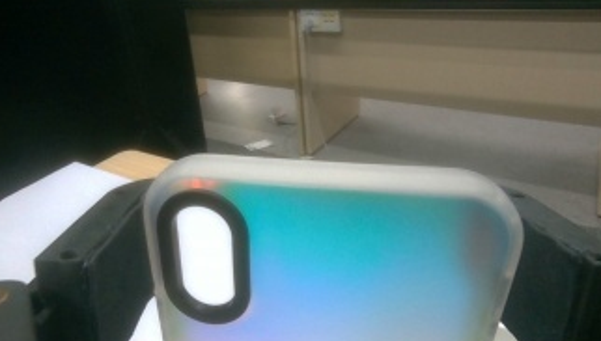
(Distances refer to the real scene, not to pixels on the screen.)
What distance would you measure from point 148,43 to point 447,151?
1.373 meters

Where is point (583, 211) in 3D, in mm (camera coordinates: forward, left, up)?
(1501, -1007, -147)

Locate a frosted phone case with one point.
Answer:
[348, 306]

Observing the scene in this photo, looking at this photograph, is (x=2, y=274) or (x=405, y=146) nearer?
(x=2, y=274)

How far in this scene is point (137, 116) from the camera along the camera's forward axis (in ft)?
4.965

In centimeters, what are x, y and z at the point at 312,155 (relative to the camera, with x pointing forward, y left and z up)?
(196.3, -5.5, 7.2)

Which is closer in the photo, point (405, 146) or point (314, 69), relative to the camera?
point (314, 69)

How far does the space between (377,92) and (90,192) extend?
4.347 feet

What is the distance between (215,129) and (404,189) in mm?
2326

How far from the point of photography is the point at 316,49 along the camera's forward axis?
5.598ft

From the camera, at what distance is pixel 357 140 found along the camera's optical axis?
2.079 meters

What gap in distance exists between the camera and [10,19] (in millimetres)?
1014

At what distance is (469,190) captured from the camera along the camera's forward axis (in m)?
0.068

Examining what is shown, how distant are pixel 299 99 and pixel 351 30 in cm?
39.3

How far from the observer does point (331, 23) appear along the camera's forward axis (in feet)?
5.278

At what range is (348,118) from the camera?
2.239 metres

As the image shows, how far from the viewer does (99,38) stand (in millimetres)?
1300
